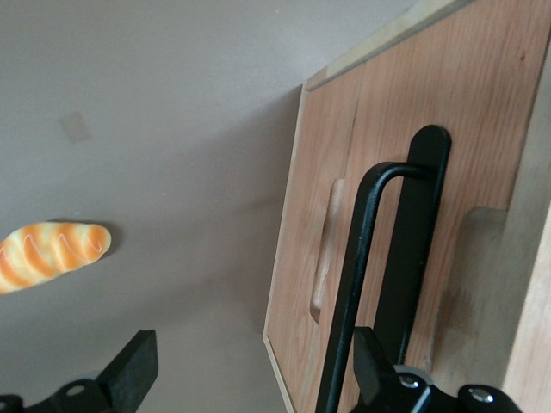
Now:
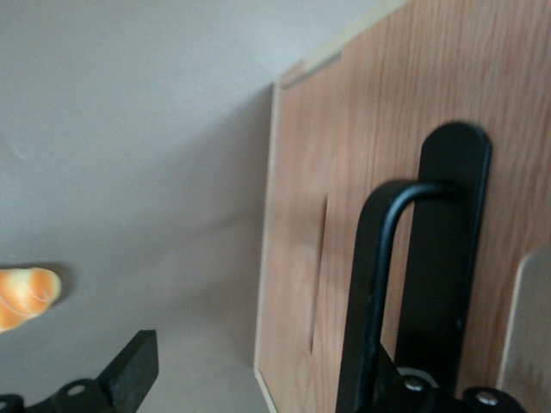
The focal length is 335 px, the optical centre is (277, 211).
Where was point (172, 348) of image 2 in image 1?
[195, 307]
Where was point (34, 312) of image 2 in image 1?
[91, 260]
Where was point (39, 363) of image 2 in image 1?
[89, 303]
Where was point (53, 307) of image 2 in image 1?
[105, 258]
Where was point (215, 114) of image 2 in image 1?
[249, 108]
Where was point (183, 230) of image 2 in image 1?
[214, 206]
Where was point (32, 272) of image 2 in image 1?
[91, 227]
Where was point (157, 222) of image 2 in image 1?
[193, 197]
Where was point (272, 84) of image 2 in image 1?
[300, 86]
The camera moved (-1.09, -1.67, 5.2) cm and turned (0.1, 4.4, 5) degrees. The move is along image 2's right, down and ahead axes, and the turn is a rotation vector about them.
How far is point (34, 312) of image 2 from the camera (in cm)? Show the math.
In image 1: (91, 260)
Lens distortion: small
Corrected for the turn = (91, 260) rotated by (-0.1, -4.4, -5) degrees = (61, 281)
Disparity in y = 281 - 312 = -31 px
Pixels from centre = 281 - 211 = 70 px
Depth = (focal length · move down - pixels from centre · move ahead) / disparity = (335 · (-1.67) - 70 · 5.2) / (-31) = (-559.45 - 364) / (-31) = -923.45 / (-31) = 29.8 cm
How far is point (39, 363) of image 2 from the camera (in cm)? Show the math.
In image 1: (89, 303)
Lens distortion: small
Corrected for the turn = (89, 303) rotated by (-0.1, -4.4, -5) degrees = (63, 326)
Disparity in y = 326 - 363 = -37 px
Pixels from centre = 326 - 211 = 115 px
Depth = (focal length · move down - pixels from centre · move ahead) / disparity = (335 · (-1.67) - 115 · 5.2) / (-37) = (-559.45 - 598) / (-37) = -1157.45 / (-37) = 31.3 cm
